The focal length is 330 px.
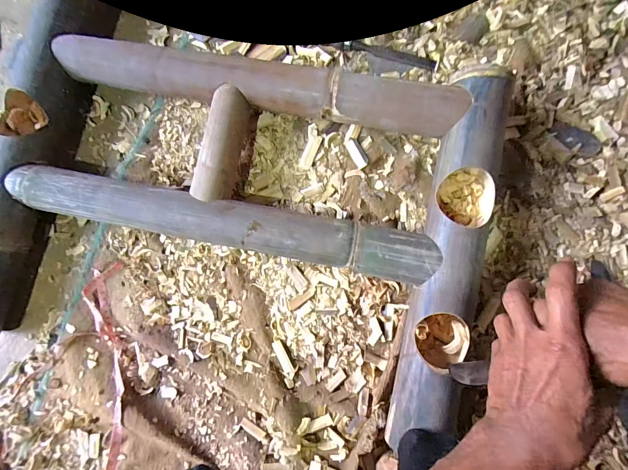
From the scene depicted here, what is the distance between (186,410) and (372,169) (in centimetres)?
44.4

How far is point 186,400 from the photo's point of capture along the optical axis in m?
0.48

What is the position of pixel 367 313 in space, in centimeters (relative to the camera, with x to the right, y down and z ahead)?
(7.7, 11.3, 47.7)

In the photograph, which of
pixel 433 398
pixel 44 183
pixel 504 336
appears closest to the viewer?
pixel 504 336

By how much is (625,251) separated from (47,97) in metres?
0.86

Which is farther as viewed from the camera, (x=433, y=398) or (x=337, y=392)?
(x=337, y=392)

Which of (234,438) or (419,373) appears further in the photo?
(234,438)

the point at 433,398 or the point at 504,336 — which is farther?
the point at 433,398

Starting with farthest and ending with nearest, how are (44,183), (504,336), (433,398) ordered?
1. (44,183)
2. (433,398)
3. (504,336)

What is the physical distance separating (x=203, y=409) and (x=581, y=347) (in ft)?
1.50

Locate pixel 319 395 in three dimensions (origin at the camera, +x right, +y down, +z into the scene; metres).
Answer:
(0.007, 0.225, 0.464)

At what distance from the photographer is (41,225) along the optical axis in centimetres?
51.3

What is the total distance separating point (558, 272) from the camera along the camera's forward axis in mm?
298

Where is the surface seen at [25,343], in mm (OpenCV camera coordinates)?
(-436, 164, 503)

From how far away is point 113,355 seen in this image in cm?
48.6

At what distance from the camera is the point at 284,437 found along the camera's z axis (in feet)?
1.48

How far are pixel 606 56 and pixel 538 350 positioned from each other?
1.544ft

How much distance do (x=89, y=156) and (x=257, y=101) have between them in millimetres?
301

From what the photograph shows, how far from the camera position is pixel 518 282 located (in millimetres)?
348

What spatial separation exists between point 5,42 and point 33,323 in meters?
0.48

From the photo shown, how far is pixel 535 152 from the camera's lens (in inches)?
18.46

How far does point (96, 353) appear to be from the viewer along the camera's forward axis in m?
0.49

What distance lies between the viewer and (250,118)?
20.46 inches
